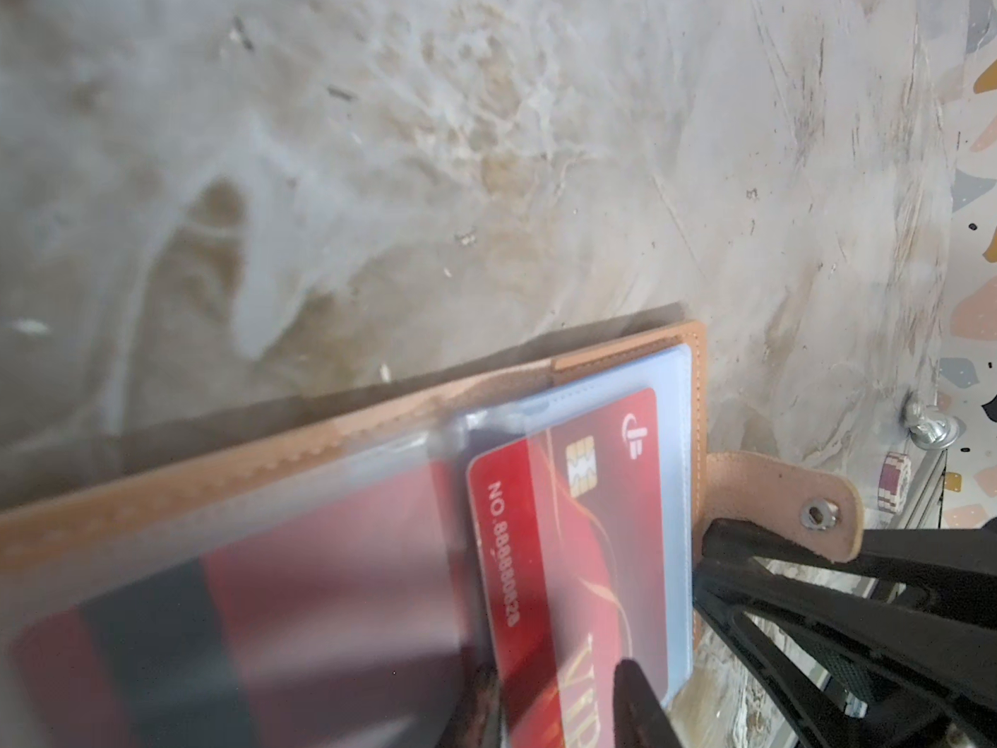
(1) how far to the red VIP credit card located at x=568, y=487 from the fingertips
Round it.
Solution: I estimate 4 cm.
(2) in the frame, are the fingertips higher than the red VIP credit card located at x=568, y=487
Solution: No.
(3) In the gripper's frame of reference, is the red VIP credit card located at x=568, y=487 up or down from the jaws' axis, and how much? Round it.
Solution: You'd move 3 cm up.
